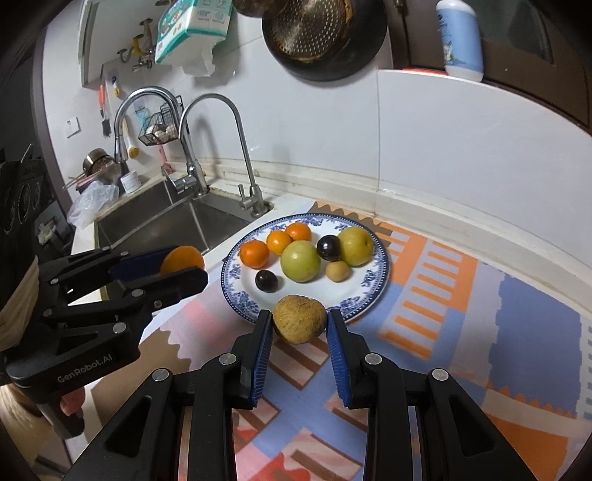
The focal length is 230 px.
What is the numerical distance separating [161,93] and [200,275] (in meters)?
0.580

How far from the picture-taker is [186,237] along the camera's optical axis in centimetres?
43.6

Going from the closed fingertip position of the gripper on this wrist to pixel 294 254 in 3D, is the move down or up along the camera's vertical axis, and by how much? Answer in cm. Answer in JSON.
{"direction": "up", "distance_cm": 3.7}

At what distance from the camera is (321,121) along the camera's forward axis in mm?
347

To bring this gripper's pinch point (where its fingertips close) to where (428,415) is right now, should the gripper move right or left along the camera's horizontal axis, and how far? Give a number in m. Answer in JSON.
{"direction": "right", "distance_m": 0.041}

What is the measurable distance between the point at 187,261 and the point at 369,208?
0.319 metres

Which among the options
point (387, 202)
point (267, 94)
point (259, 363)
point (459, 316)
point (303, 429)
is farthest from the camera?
point (267, 94)

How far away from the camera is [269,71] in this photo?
33.4 centimetres

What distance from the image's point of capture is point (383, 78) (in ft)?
0.766

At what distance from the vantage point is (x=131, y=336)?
73 mm

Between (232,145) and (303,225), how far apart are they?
15.44 inches

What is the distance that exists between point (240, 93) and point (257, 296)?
450mm

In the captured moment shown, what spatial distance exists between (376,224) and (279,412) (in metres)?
0.293

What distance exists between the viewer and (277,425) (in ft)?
0.500

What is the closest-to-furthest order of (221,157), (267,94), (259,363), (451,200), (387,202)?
(259,363)
(451,200)
(387,202)
(267,94)
(221,157)

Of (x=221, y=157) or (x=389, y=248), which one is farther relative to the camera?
(x=221, y=157)

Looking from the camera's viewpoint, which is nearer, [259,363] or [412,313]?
[259,363]

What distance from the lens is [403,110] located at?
24.9 centimetres

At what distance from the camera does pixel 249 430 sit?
0.149 meters

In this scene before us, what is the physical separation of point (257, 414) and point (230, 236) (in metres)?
0.317

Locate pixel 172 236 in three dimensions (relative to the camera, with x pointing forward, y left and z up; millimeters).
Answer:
(454, 283, 40)

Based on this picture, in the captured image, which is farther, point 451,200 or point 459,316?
point 451,200

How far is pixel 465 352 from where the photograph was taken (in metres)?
0.170

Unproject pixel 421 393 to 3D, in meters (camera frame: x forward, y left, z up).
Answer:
(0.060, -0.043, -0.048)

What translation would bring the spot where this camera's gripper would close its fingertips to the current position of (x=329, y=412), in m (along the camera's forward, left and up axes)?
(0.028, -0.024, -0.096)

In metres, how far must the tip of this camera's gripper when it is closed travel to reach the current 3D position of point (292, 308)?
0.021

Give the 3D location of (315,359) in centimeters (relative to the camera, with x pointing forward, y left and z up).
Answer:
(20.0, -1.5, -9.9)
